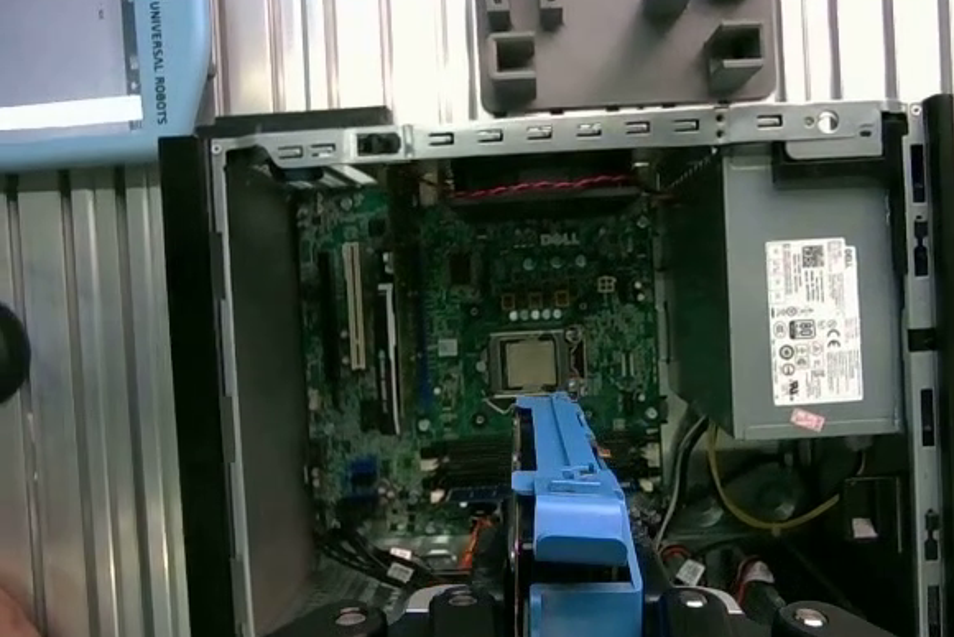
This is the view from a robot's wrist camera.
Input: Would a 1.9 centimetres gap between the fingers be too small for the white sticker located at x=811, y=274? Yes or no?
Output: yes
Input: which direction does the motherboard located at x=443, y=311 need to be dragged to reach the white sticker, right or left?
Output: right
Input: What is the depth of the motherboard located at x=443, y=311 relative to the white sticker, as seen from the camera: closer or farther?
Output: farther
